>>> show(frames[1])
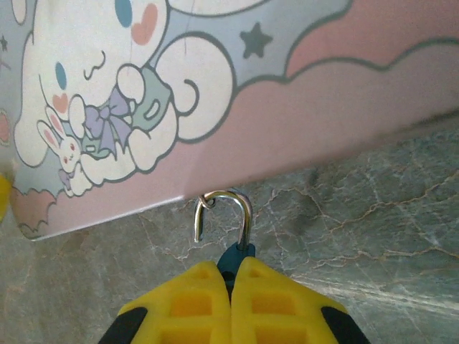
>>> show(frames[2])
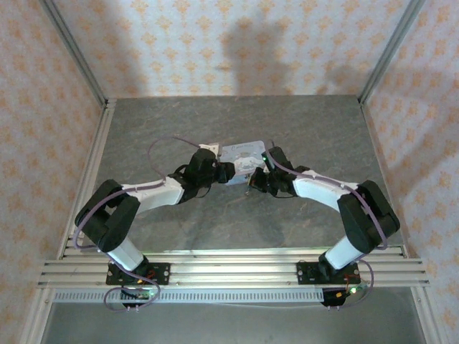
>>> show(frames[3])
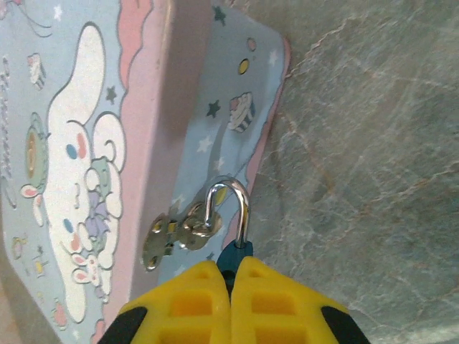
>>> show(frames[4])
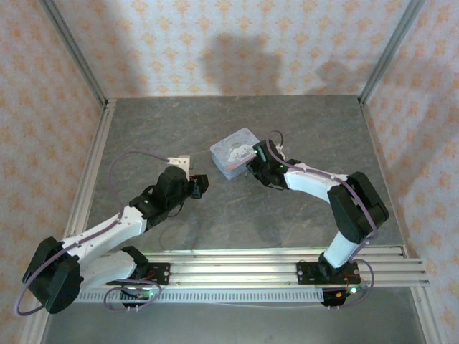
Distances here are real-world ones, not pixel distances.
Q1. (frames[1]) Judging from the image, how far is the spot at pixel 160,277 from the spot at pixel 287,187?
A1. Looks like 11.8 centimeters.

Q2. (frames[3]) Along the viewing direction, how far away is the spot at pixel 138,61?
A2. 7.7 centimeters.

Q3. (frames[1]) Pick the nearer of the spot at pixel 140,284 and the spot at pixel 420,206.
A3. Going with the spot at pixel 420,206.

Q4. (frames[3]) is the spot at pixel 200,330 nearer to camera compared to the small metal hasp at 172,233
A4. yes

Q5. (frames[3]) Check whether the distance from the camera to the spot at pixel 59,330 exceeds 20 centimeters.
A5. no

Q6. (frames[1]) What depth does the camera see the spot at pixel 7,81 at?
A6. 10.2 centimeters or so.

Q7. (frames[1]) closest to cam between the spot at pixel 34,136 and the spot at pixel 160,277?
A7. That would be the spot at pixel 34,136.

